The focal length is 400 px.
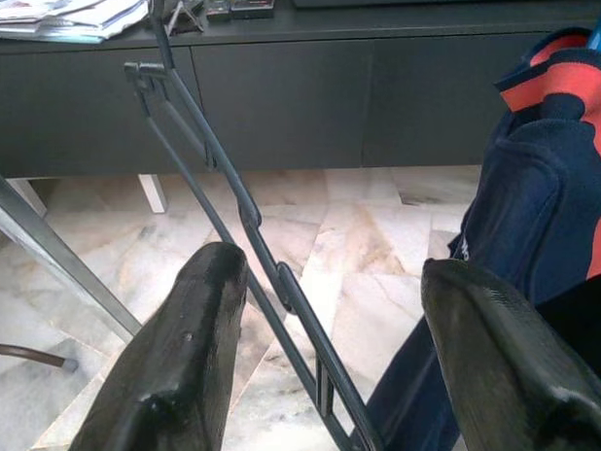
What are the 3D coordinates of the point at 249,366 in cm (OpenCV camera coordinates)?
(-11.4, 31.7, 88.7)

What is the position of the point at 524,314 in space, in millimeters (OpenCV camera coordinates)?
(40, 16, 70)

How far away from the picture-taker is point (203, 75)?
879 mm

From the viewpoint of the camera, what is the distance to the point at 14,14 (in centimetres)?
80.0

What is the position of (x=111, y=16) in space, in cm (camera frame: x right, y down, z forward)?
(-40.2, -44.6, 84.4)

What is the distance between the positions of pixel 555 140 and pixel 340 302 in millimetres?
849

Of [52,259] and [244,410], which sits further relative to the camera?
[244,410]

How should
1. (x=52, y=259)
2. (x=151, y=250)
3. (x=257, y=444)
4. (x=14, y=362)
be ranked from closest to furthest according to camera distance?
1. (x=52, y=259)
2. (x=257, y=444)
3. (x=14, y=362)
4. (x=151, y=250)

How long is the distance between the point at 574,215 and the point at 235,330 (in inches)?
7.16

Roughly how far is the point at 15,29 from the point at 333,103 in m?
0.681

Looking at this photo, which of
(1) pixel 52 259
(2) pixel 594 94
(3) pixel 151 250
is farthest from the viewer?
(3) pixel 151 250

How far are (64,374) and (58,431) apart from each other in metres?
0.126

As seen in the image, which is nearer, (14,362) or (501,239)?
(501,239)

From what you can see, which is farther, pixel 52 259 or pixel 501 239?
pixel 52 259

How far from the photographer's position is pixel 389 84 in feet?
2.909

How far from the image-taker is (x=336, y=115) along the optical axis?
0.938 meters

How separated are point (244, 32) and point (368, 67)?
10.75 inches

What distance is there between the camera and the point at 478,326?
0.073 m

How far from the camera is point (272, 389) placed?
848 millimetres

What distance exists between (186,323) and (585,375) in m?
0.063

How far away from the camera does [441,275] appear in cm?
8.9

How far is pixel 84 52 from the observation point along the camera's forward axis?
846mm

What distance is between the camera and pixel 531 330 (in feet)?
0.217
